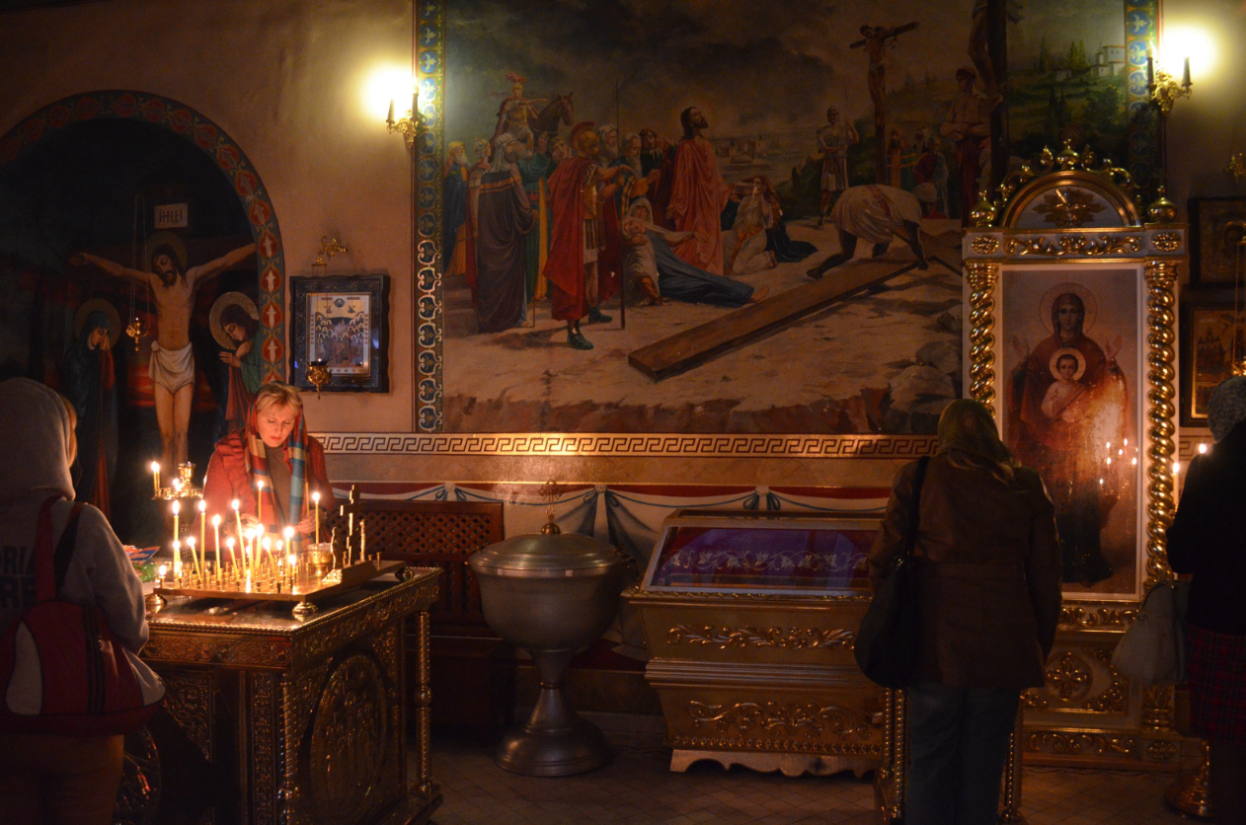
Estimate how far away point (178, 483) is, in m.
4.000
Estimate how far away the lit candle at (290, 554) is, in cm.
331.8
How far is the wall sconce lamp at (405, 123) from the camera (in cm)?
545.7
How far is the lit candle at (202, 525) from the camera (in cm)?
366.4
